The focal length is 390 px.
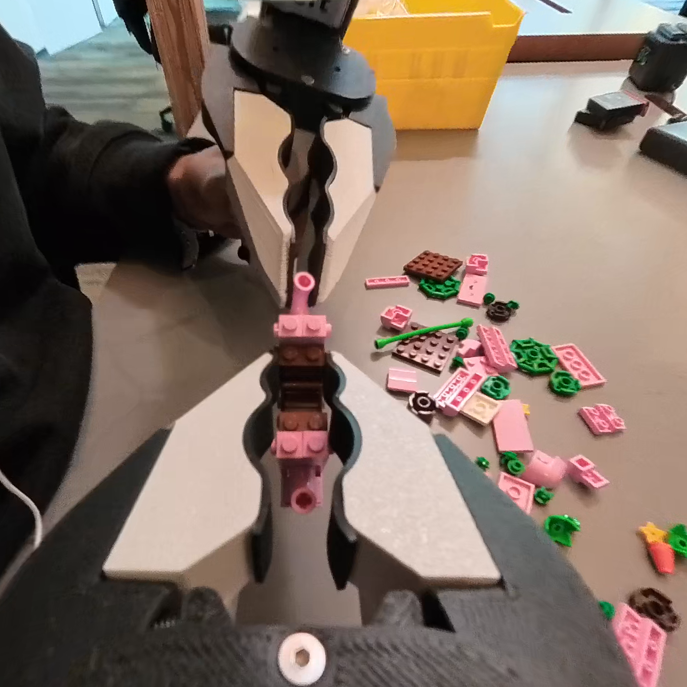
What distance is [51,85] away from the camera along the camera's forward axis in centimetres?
286.5

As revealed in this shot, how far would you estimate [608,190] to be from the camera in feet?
1.37

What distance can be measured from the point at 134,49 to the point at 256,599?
4.62 m

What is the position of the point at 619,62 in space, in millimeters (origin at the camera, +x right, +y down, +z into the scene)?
(413, -418, 706)

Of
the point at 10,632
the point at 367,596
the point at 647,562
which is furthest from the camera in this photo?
the point at 647,562

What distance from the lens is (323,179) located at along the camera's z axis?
0.19 meters

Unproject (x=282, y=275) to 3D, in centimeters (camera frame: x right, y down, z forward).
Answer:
(-2.4, -2.4, 14.9)

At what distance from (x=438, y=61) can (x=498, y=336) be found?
0.35 metres

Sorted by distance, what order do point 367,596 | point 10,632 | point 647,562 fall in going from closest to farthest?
point 10,632 < point 367,596 < point 647,562

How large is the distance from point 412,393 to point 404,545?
6.60 inches

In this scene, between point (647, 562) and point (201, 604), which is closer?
point (201, 604)

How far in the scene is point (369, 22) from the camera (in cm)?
42.9

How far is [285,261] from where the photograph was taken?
150 millimetres

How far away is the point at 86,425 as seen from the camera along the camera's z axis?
0.666 feet

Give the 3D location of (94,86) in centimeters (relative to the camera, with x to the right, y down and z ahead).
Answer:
(-180.9, -180.3, 285.6)

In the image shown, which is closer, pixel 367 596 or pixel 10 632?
pixel 10 632

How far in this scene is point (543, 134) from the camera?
0.51 m

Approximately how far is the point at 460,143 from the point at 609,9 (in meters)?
0.62

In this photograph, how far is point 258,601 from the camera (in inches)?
5.88

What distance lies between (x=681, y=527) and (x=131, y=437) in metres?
0.27

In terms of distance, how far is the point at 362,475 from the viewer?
0.08 metres

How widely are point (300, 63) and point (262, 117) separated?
0.137 feet
